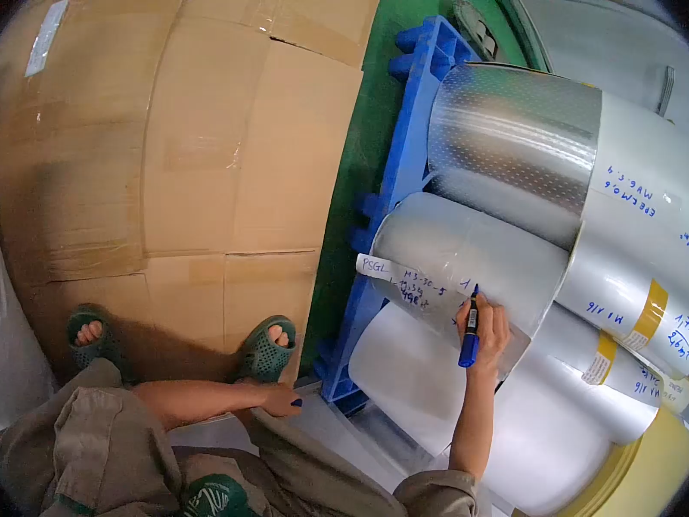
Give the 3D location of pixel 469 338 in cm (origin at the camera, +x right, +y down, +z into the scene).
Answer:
(16.3, 10.5, 30.9)

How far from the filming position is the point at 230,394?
30.8 cm

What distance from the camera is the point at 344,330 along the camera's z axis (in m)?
0.656

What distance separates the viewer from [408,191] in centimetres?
55.2

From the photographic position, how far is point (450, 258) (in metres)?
0.421

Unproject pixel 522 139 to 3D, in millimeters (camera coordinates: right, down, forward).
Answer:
(313, -208, 353)

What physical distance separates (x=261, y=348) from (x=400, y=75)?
2.271 feet

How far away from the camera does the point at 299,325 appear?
519mm

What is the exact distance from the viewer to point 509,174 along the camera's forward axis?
40.0 centimetres

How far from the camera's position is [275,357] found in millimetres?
458

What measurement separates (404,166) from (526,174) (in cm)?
24.9

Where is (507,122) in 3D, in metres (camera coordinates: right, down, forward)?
(0.293, -0.244, 0.365)

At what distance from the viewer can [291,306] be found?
0.482 meters

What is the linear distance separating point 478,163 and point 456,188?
3.45 inches

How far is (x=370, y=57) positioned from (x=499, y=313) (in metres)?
0.609

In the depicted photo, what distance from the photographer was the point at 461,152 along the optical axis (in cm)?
46.9

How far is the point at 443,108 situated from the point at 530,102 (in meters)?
0.190
